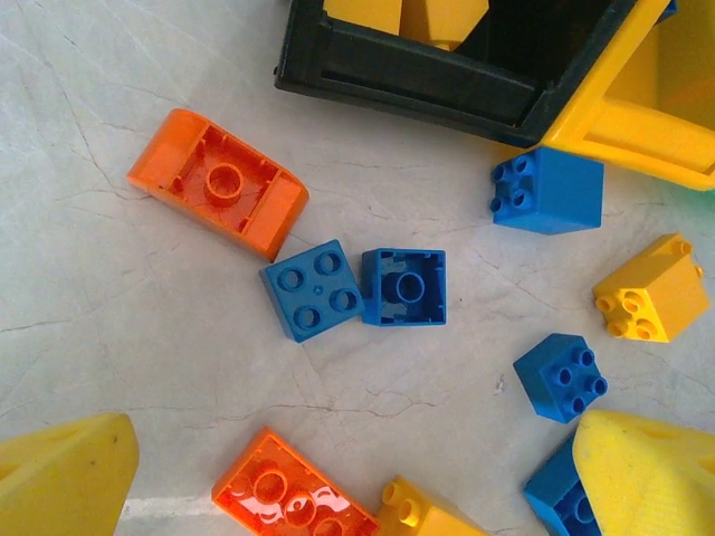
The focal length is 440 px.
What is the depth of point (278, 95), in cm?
19.0
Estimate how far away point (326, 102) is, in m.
0.197
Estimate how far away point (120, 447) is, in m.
0.087
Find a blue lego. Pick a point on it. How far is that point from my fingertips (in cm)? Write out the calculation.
Where the fingertips would meet: at (354, 435), depth ≈ 9.3 cm
Blue lego: at (550, 190), depth ≈ 19.7 cm
Forward = object depth − fingertip depth = 19.7 − 9.3 = 10.4 cm
Right of the fingertips ≈ 8.9 cm
Down from the fingertips ≈ -7.1 cm
Total distance = √(forward² + right² + down²) = √(10.4² + 8.9² + (-7.1)²) = 15.4 cm
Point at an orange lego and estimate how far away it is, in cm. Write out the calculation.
Location: (194, 166)
Edges: (151, 141), (294, 222)
Size in the image = √((294 − 151)² + (222 − 141)²) = 164 px
Actual size ≈ 5.9 cm
Distance from the camera = focal length × actual size / size in the image = 440 × 5.9 / 164 = 15.8 cm
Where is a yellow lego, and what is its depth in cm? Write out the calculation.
Location: (654, 296)
Edges: (608, 330), (697, 266)
Size in the image = √((697 − 608)² + (330 − 266)²) = 110 px
Actual size ≈ 5.5 cm
Distance from the camera = focal length × actual size / size in the image = 440 × 5.5 / 110 = 22.0 cm
